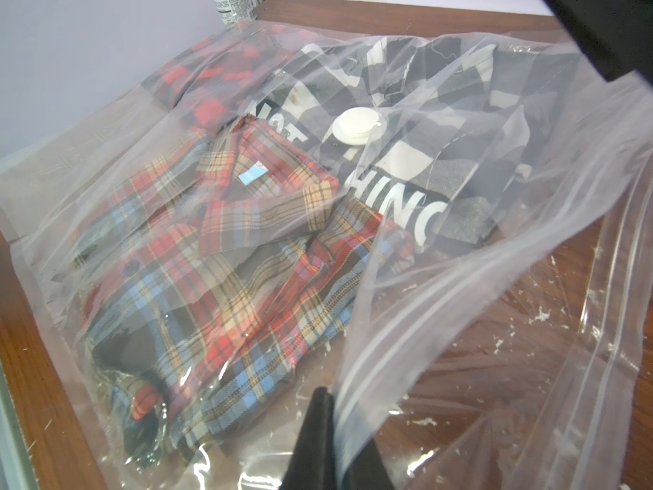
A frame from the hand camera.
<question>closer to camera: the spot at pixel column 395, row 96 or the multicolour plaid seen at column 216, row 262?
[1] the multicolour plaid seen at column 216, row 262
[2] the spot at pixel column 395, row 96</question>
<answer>[1]</answer>
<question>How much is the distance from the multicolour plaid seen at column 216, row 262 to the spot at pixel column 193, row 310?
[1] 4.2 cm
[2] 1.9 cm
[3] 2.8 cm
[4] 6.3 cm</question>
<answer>[1]</answer>
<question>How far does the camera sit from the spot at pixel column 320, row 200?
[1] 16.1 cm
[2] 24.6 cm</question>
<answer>[2]</answer>
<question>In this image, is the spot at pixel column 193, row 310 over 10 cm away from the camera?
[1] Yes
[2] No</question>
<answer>[1]</answer>
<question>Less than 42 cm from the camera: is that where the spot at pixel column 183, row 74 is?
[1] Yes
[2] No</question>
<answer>[2]</answer>
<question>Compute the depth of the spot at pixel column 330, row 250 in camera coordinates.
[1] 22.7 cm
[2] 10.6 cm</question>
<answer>[1]</answer>
